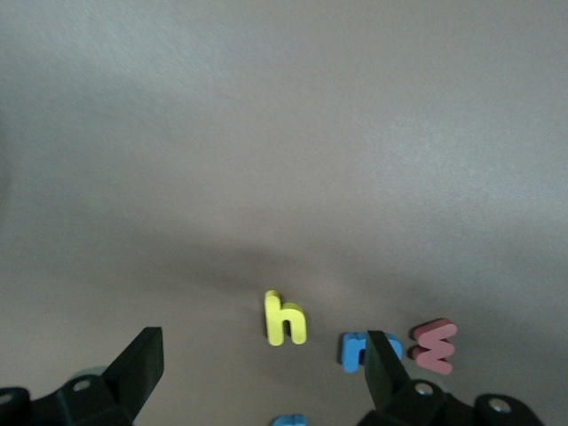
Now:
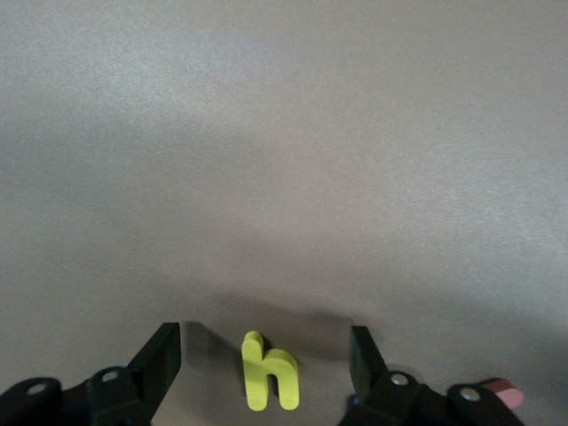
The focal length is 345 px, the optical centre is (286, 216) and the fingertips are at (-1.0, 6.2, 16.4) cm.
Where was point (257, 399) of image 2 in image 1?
[276, 338]
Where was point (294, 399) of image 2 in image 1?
[302, 336]
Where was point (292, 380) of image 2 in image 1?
[301, 323]
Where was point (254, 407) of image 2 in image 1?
[273, 343]
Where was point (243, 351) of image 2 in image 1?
[266, 304]
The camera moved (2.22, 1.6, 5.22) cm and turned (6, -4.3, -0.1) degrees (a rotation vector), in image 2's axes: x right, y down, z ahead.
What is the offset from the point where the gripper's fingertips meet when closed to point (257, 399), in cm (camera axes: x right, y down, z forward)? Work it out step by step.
Match in image 1: (276, 338)
Lens distortion: small
Without the rotation = (276, 338) rotated by (-6, 4.3, 0.1) degrees = (302, 380)
Shift in x = 302 - 257 = 45 px
Pixels from centre = 302 - 286 = 16 px
Depth = (focal length * move right - pixels from centre * move ahead) / shift = (345 * 2.22 - 16 * 5.22) / 45 = (765.9 - 83.52) / 45 = 682.38 / 45 = 15.2 cm
Right of the camera = (x - centre x) * depth / focal length = (257 - 286) * 15.2 / 345 = -1.3 cm
Down from the camera = (y - centre y) * depth / focal length = (399 - 216) * 15.2 / 345 = 8.1 cm
Offset = (right, down, depth) - fingertips = (-1.3, 8.1, 15.2) - (-1.0, 6.2, 16.4) = (-0.3, 1.9, -1.2) cm
Between the fingers? maybe
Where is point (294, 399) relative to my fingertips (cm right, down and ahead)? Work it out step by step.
Match in image 1: (302, 336)
Lens distortion: small
Without the rotation = (302, 336) rotated by (-6, 4.3, 0.1) degrees = (329, 379)
Shift in x = 329 - 294 = 35 px
Pixels from centre = 329 - 286 = 43 px
Depth = (focal length * move right - pixels from centre * move ahead) / shift = (345 * 2.22 - 43 * 5.22) / 35 = (765.9 - 224.46) / 35 = 541.44 / 35 = 15.5 cm
Right of the camera = (x - centre x) * depth / focal length = (294 - 286) * 15.5 / 345 = 0.4 cm
Down from the camera = (y - centre y) * depth / focal length = (399 - 216) * 15.5 / 345 = 8.2 cm
Offset = (right, down, depth) - fingertips = (0.4, 8.2, 15.5) - (-1.0, 6.2, 16.4) = (1.4, 2.0, -0.9) cm
Between the fingers? no
